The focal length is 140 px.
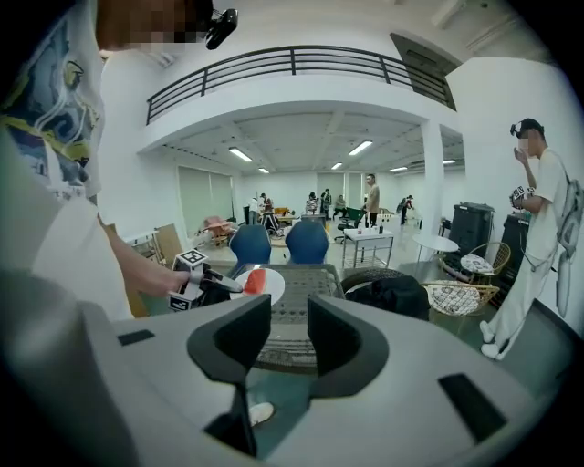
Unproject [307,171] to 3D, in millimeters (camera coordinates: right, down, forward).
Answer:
(714, -2384, 5465)

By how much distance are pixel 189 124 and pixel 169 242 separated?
108.08 inches

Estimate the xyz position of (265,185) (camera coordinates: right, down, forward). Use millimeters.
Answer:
(-1123, -1883, 5758)

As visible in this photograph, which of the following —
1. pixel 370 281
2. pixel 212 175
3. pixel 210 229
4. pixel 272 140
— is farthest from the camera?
pixel 212 175

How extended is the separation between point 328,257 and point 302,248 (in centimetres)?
188.4

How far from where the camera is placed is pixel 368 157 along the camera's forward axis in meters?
4.73

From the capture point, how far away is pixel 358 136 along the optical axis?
2876mm

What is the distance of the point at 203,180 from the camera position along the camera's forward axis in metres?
4.30

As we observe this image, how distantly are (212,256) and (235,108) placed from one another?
3.25 metres

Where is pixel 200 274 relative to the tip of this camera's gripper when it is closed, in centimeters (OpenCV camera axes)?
(-21.8, 6.0, 18.9)

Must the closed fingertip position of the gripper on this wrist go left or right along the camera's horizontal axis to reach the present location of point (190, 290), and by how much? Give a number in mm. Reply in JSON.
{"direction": "left", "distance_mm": 226}

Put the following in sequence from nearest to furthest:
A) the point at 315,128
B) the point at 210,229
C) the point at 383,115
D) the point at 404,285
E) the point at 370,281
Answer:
the point at 404,285, the point at 370,281, the point at 383,115, the point at 315,128, the point at 210,229

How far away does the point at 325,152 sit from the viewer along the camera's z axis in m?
4.46

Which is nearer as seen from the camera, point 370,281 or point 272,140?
point 370,281

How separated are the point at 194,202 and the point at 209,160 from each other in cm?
166.7

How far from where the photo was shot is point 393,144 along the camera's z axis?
3.12 metres

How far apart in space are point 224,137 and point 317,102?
2414 millimetres

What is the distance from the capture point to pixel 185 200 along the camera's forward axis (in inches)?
140.78

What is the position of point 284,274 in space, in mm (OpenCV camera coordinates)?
(-41, 283, 829)

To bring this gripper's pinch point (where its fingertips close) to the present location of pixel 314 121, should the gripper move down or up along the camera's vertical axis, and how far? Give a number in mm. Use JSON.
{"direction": "up", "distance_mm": 2267}

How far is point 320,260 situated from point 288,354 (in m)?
1.07

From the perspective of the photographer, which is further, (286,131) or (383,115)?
(286,131)

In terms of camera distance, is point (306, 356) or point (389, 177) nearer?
point (306, 356)

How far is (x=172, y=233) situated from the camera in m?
2.89

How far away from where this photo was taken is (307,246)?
1375 mm

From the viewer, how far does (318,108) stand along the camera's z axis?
1901 mm

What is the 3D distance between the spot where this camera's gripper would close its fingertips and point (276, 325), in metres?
0.49
